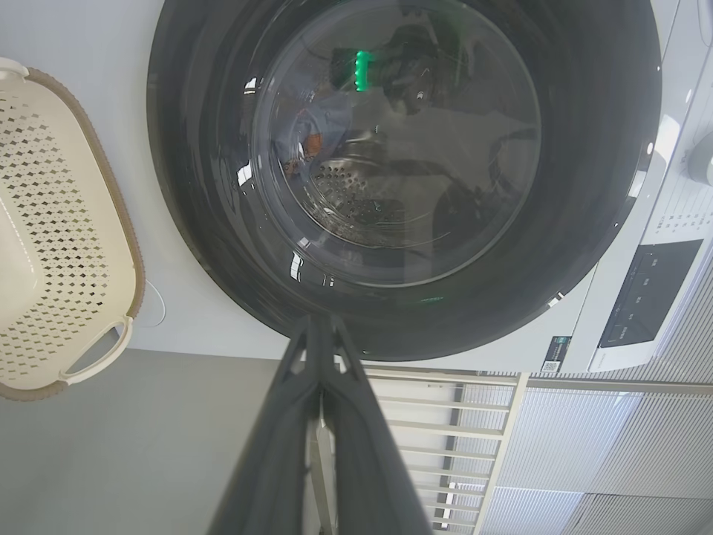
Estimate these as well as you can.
Input: If I drew a straight line from the point at (137, 230) to the point at (77, 453), how long would it be?
A. 33.8 cm
B. 17.6 cm
C. 64.8 cm
Output: A. 33.8 cm
Input: If you measured from the camera, would the point at (512, 316) or the point at (77, 453) be closer?
A. the point at (77, 453)
B. the point at (512, 316)
Output: B. the point at (512, 316)
Input: For this image, is the point at (27, 144) less than 70 cm away from the camera?
A. No
B. Yes
Output: B. Yes
Input: Estimate depth: the point at (354, 289).
A. 26.7 cm
B. 42.8 cm
Output: B. 42.8 cm
Input: i need the depth for the point at (5, 195)
A. 79.1 cm
B. 38.1 cm
Output: B. 38.1 cm
Input: Between the point at (512, 316) and the point at (5, 195), what's the distance?
A. 59.8 cm
B. 126.9 cm
Output: A. 59.8 cm
